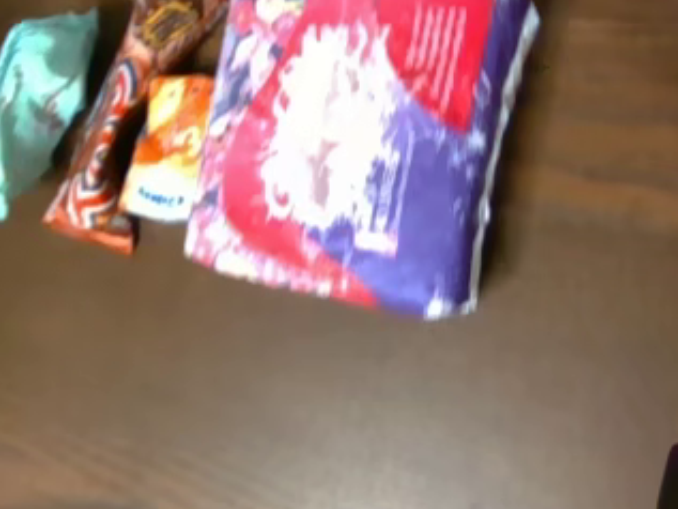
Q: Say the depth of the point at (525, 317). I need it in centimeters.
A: 30.4cm
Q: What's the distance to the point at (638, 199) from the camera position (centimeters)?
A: 29.1cm
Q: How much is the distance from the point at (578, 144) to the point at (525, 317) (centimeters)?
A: 7.6cm
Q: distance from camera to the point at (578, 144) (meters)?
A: 0.300m
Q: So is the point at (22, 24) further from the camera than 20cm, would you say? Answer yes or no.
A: yes
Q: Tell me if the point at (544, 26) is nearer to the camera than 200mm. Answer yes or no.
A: no
